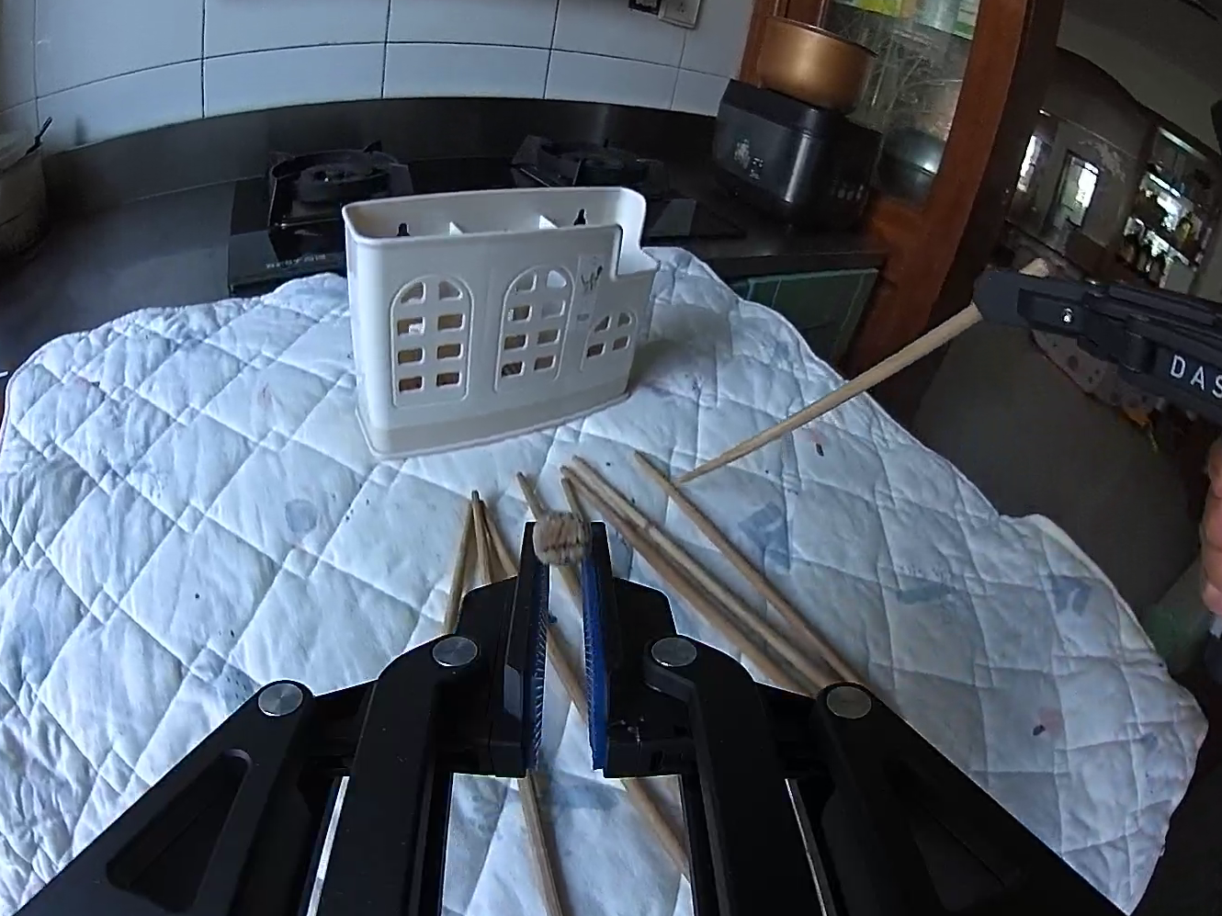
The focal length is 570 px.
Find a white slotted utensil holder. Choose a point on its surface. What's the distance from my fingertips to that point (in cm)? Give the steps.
Where the fingertips would meet: pixel (566, 544), depth ≈ 13.1 cm
White slotted utensil holder: pixel (495, 324), depth ≈ 31.2 cm
Ahead = object depth - fingertip depth = 31.2 - 13.1 = 18.1 cm
Right of the fingertips ≈ -4.0 cm
Down from the fingertips ≈ -7.5 cm
Straight-line distance = √(ahead² + right² + down²) = √(18.1² + (-4.0)² + (-7.5)²) = 20.0 cm
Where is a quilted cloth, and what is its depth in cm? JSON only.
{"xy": [149, 520], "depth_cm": 26.0}
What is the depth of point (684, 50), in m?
1.093
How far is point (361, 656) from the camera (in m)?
0.230
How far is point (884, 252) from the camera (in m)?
0.989
